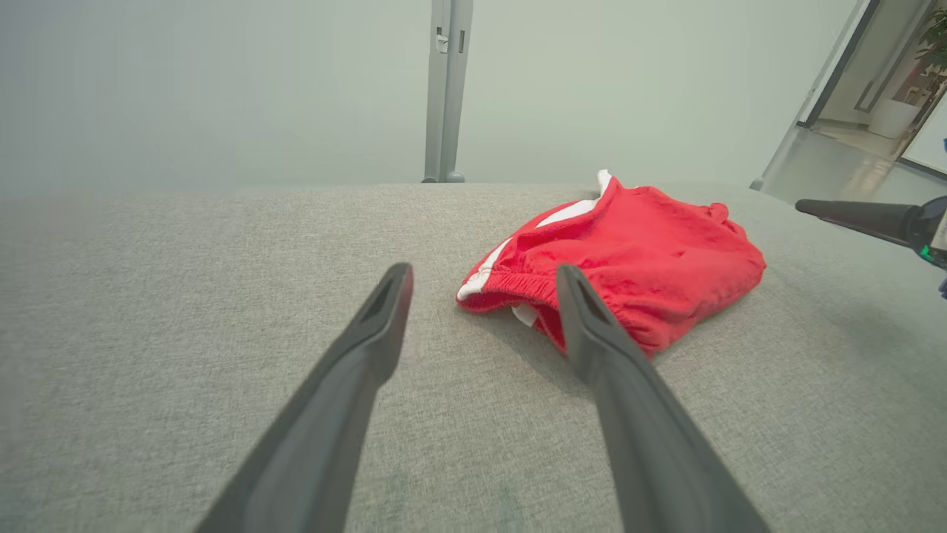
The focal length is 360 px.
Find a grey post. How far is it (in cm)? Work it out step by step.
Pixel: (443, 89)
Edge pixels: (428, 90), (463, 92)
Size in pixels = sqrt((463 - 428)**2 + (92 - 90)**2) = 35 px
Physical size ~ 6.7 cm
Distance = focal length * physical size / size in pixels = 360 * 6.7 / 35 = 68.9 cm
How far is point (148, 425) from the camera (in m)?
0.156
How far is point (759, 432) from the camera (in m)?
0.198
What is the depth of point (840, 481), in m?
0.183
